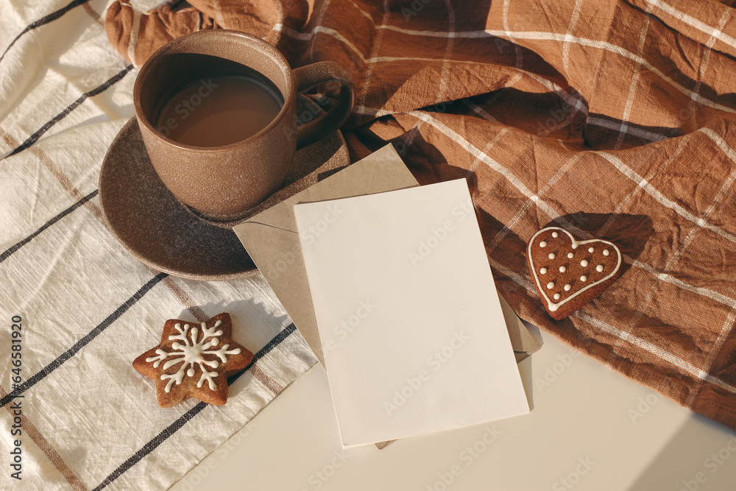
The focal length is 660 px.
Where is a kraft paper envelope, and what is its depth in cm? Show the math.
Location: (286, 248)
Endpoints: (235, 226), (540, 345)
Span in pixels = √((540 − 235)² + (345 − 226)²) = 327 px
True span ≈ 20.0 cm
Depth = focal length × true span / span in pixels = 660 × 20.0 / 327 = 40.4 cm
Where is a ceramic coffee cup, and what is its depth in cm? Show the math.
Location: (246, 157)
Endpoints: (146, 149), (349, 79)
Span in pixels = √((349 − 146)² + (149 − 79)²) = 215 px
True span ≈ 12.1 cm
Depth = focal length × true span / span in pixels = 660 × 12.1 / 215 = 37.1 cm
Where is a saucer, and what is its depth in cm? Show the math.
Location: (179, 226)
Endpoints: (106, 217), (349, 164)
Span in pixels = √((349 − 106)² + (217 − 164)²) = 249 px
True span ≈ 15.3 cm
Depth = focal length × true span / span in pixels = 660 × 15.3 / 249 = 40.6 cm
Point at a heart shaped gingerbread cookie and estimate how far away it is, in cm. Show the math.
Location: (570, 269)
Endpoints: (529, 267), (620, 271)
Span in pixels = √((620 − 529)² + (271 − 267)²) = 91 px
True span ≈ 5.5 cm
Depth = focal length × true span / span in pixels = 660 × 5.5 / 91 = 39.9 cm
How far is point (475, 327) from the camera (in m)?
0.393
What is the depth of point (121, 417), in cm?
38.5
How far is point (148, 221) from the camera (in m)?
0.400
